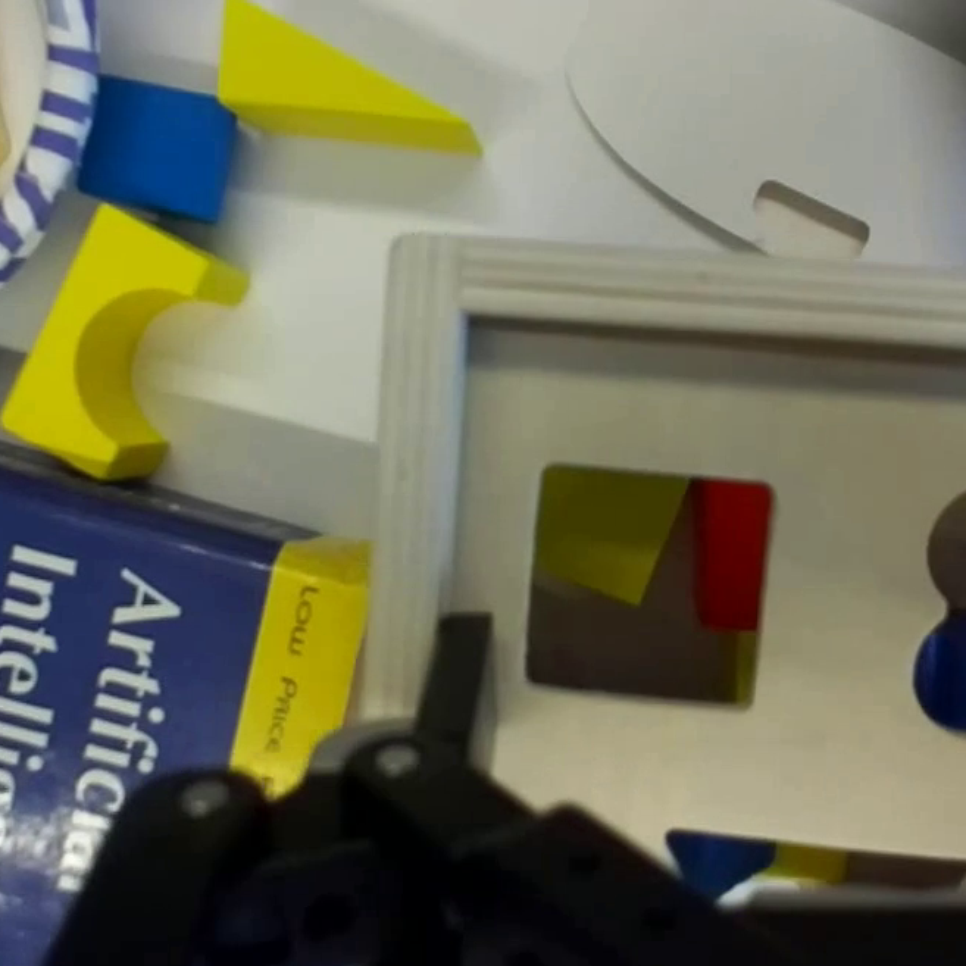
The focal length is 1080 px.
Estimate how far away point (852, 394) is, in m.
0.163
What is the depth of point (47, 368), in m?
0.259
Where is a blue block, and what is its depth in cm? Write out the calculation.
Position in the image: (159, 152)
Edge pixels: (147, 209), (171, 88)
Span in the image = sqrt((171 - 147)^2 + (209 - 88)^2) = 123 px
True span ≈ 2.9 cm
Depth = focal length * true span / span in the image = 1080 * 2.9 / 123 = 25.5 cm
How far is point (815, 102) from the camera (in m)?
0.270
